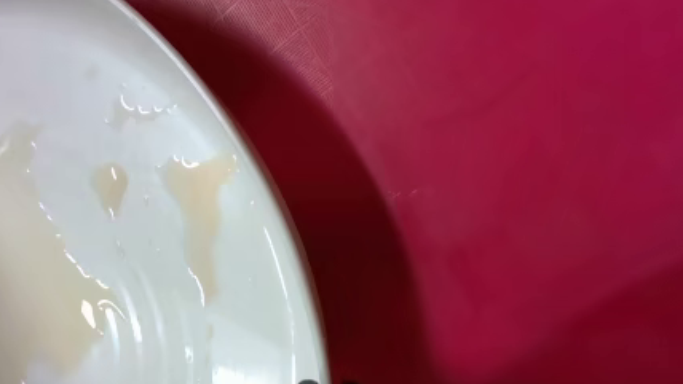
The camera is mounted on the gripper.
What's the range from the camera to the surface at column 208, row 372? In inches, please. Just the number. 4.4
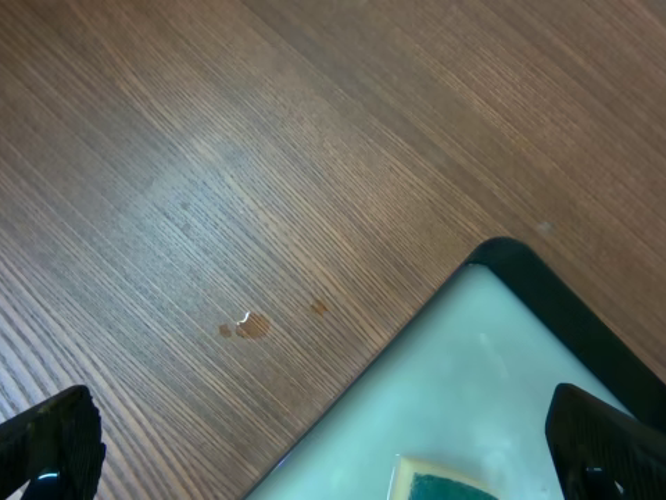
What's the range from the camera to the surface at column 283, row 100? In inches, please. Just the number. 12.3
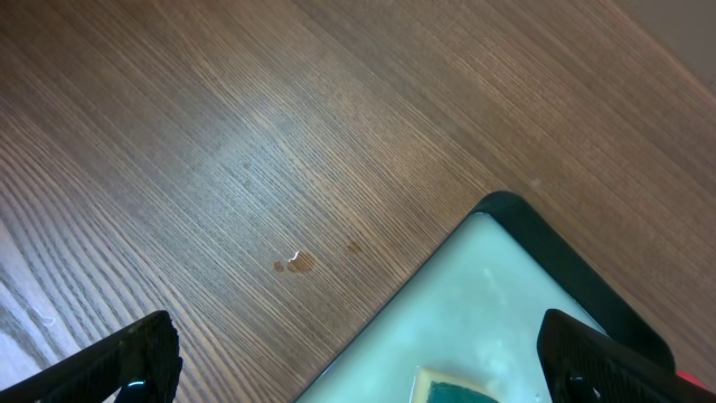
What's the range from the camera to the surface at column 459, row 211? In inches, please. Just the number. 11.9
